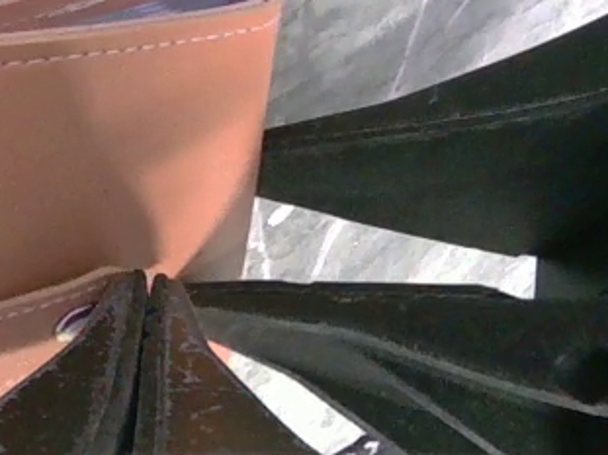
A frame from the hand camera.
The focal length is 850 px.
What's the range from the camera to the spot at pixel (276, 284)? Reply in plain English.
Approximately 158mm.
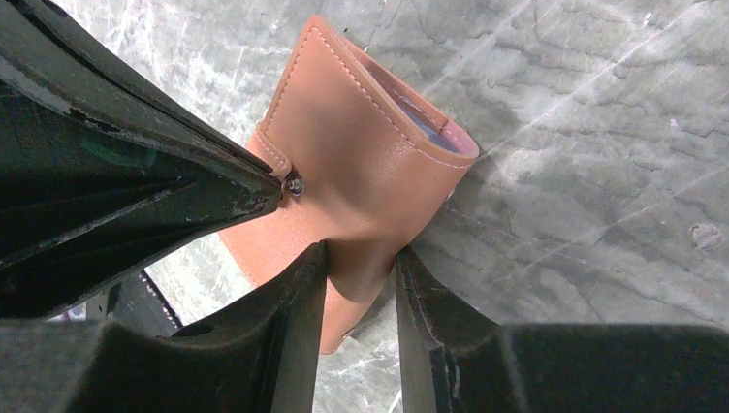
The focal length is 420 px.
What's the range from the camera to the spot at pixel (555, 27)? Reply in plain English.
Approximately 110mm.
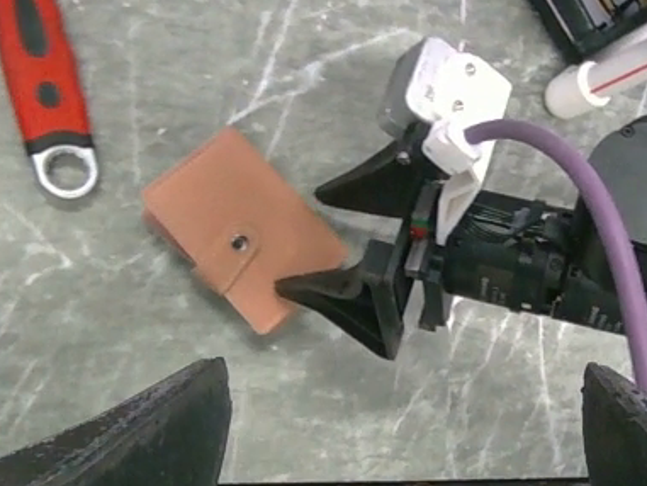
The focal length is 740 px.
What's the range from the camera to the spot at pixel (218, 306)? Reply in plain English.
Approximately 447mm.
